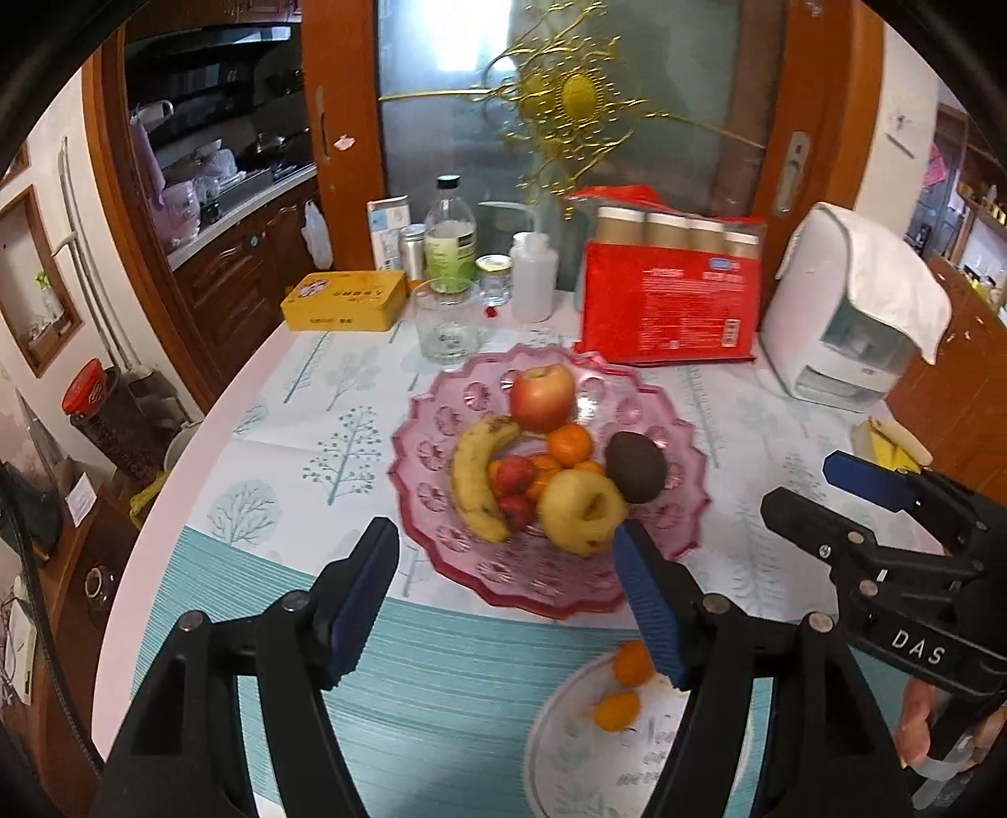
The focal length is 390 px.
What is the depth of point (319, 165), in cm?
50.8
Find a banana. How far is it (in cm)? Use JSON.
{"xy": [488, 435], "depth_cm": 35.2}
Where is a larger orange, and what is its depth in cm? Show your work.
Location: (568, 444)
Edges: (551, 454), (589, 435)
Span in the image = √((589 − 551)² + (454 − 435)²) = 42 px
True span ≈ 4.2 cm
Depth = focal length × true span ÷ span in the image = 390 × 4.2 ÷ 42 = 39.0 cm
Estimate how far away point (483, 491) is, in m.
0.315
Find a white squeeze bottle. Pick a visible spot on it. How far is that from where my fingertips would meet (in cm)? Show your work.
Where the fingertips would meet: pixel (500, 527), depth ≈ 13.1 cm
White squeeze bottle: pixel (536, 262), depth ≈ 48.5 cm
Ahead = object depth − fingertip depth = 48.5 − 13.1 = 35.4 cm
Right of the fingertips ≈ 4.8 cm
Down from the fingertips ≈ -25.4 cm
Distance = √(ahead² + right² + down²) = √(35.4² + 4.8² + (-25.4)²) = 43.8 cm
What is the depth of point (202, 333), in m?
1.015
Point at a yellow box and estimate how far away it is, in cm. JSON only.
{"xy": [354, 302], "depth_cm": 50.2}
